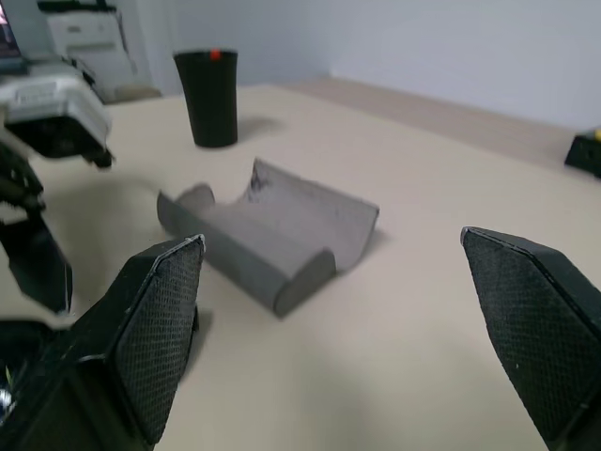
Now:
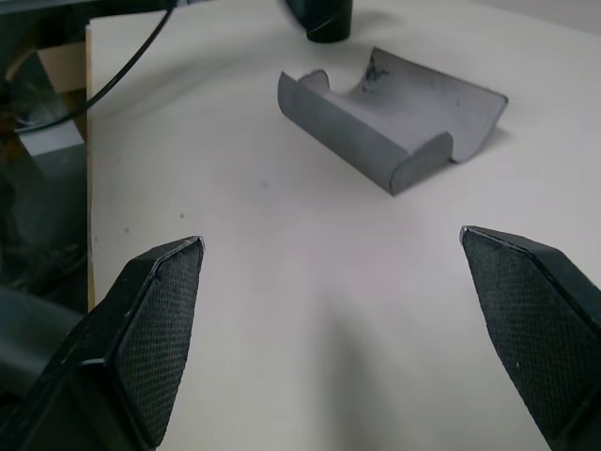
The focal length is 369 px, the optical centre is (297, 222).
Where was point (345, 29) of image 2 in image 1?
[232, 134]
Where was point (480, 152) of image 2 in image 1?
[361, 260]
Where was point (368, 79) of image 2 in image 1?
[253, 188]
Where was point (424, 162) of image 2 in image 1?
[308, 280]
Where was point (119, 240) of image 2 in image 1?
out of view
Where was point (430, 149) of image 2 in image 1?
[312, 268]
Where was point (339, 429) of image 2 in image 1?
out of view
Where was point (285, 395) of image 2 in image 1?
out of view
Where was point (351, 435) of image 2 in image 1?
out of view
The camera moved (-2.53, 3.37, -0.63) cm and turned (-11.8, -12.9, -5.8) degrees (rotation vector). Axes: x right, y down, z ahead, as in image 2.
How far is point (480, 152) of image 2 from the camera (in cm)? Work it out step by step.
Match in image 1: (361, 260)
Lens distortion: small
With the camera's turn undone = (361, 260) rotated by (11.8, 12.9, 5.8) degrees = (451, 195)
Parallax in y = 195 - 152 = 43 px
Pixels from centre = 195 - 222 = -27 px
Depth = (focal length * move down - pixels from centre * move ahead) / parallax = (369 * 3.37 - (-27) * (-0.63)) / 43 = (1243.53 - 17.01) / 43 = 1226.52 / 43 = 28.5 cm
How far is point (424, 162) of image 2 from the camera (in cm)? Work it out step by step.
Match in image 1: (308, 280)
Lens distortion: small
With the camera's turn undone = (308, 280) rotated by (11.8, 12.9, 5.8) degrees = (390, 209)
Parallax in y = 209 - 162 = 47 px
Pixels from centre = 209 - 222 = -13 px
Depth = (focal length * move down - pixels from centre * move ahead) / parallax = (369 * 3.37 - (-13) * (-0.63)) / 47 = (1243.53 - 8.19) / 47 = 1235.34 / 47 = 26.3 cm
